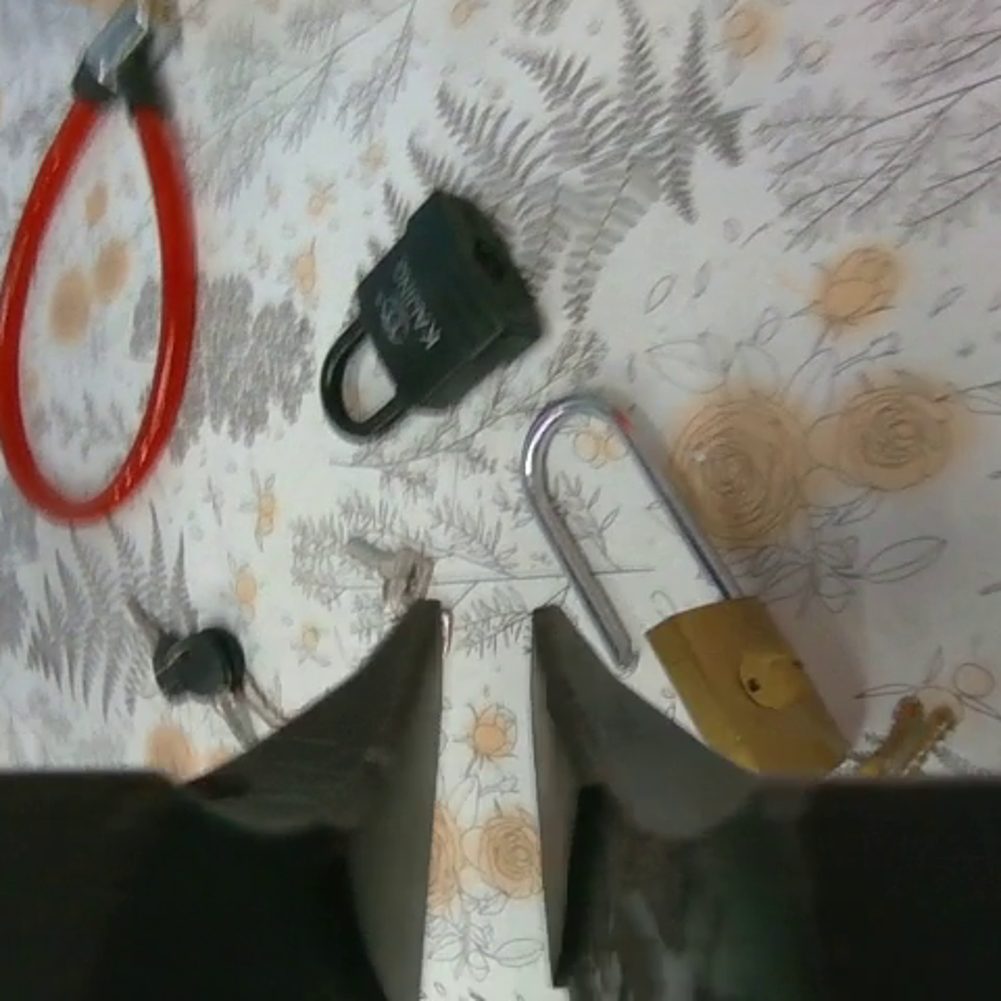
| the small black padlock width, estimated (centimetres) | 5.2 |
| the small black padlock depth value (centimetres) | 27.5 |
